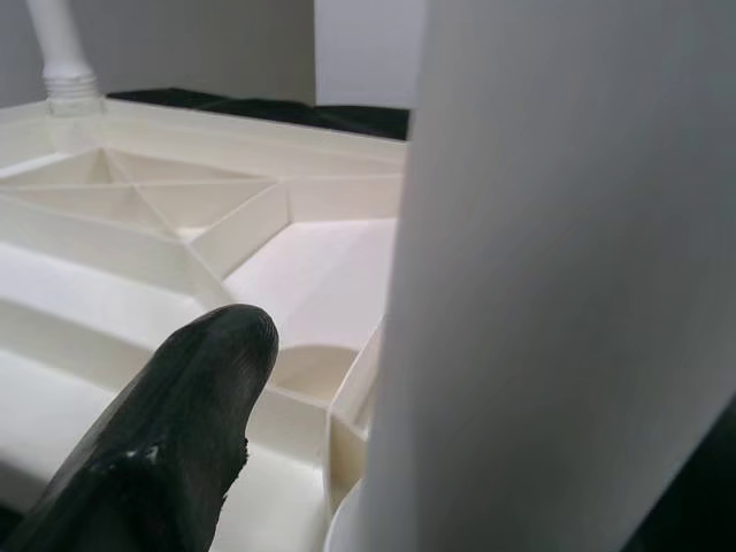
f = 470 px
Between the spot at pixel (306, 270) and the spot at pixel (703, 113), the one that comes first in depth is the spot at pixel (703, 113).
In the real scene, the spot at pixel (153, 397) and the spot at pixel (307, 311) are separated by 5.7 inches, point to point.
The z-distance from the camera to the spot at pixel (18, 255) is 9.2 inches.
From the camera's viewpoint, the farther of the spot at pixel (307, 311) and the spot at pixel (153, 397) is the spot at pixel (307, 311).
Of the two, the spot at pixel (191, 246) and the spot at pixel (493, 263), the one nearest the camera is the spot at pixel (493, 263).
